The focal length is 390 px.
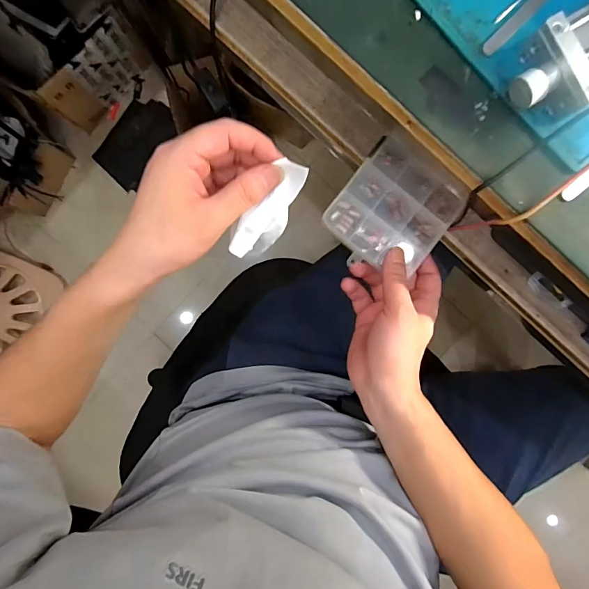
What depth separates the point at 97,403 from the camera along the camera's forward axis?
3.290 ft

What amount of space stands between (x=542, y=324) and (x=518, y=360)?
0.674 m

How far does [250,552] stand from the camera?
0.248 metres

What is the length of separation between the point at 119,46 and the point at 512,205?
0.938 m

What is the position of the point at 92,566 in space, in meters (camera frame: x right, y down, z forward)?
(-0.107, 0.144, 0.207)

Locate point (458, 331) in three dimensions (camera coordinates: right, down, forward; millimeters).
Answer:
(458, 104, 1092)

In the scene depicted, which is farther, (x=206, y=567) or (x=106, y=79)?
(x=106, y=79)

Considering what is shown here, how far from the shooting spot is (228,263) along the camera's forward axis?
1.066 meters

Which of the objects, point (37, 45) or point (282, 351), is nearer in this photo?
point (282, 351)

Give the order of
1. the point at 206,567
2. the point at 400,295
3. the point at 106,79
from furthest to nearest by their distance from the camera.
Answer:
the point at 106,79 → the point at 400,295 → the point at 206,567

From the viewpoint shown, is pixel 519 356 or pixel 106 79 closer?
pixel 106 79

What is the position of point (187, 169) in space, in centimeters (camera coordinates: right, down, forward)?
(-6.9, -8.0, 25.1)

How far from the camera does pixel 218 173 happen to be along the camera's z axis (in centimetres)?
28.4

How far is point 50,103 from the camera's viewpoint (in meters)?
0.834

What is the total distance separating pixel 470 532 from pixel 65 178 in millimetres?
1088

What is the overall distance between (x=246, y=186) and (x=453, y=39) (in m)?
0.170

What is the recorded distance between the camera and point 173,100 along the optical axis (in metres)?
0.820

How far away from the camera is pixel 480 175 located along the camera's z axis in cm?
26.9

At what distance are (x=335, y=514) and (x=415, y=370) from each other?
13.2 centimetres

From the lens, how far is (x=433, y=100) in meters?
0.267

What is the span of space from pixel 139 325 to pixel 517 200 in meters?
0.966

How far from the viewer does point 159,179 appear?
0.814 feet

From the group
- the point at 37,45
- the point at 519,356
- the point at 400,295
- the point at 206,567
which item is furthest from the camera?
the point at 519,356
